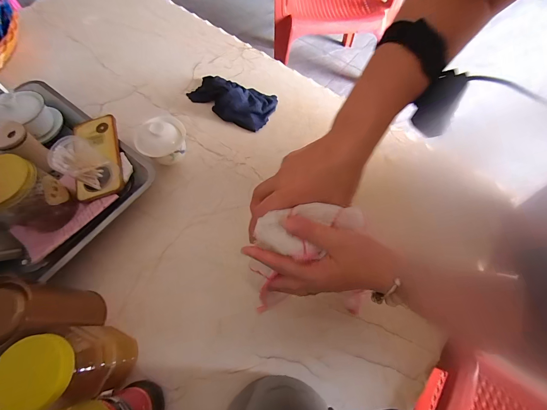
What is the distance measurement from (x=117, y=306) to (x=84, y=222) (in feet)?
0.458

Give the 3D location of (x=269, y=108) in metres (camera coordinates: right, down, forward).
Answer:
(-0.009, -0.212, 0.597)

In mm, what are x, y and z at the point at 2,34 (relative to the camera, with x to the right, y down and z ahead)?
(-631, -397, 630)

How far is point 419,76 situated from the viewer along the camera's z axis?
25.4 cm

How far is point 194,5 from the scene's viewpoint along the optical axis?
5.142 ft

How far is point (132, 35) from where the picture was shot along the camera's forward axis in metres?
0.709

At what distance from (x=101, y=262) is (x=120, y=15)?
67.6cm

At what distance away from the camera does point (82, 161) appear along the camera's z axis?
0.414 metres

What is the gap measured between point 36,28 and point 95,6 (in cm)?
17.8

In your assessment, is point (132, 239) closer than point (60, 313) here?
No

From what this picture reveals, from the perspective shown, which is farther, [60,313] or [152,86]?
[152,86]

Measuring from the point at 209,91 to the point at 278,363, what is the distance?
1.797 feet

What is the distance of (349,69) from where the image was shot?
137.1 cm

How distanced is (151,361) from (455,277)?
0.536 m

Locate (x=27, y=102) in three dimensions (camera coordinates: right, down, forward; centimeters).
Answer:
(-43.4, -18.1, 47.8)

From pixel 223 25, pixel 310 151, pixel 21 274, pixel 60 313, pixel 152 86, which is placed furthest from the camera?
pixel 223 25

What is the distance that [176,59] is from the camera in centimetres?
68.8

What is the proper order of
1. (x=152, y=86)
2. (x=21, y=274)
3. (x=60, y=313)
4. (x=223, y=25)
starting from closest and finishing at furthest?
(x=60, y=313) → (x=21, y=274) → (x=152, y=86) → (x=223, y=25)

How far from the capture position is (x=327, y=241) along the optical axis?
0.249 metres

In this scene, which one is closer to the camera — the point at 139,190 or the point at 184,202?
the point at 139,190

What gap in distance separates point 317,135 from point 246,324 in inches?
15.80

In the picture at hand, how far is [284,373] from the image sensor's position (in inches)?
15.45

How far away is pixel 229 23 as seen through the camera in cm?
150.6
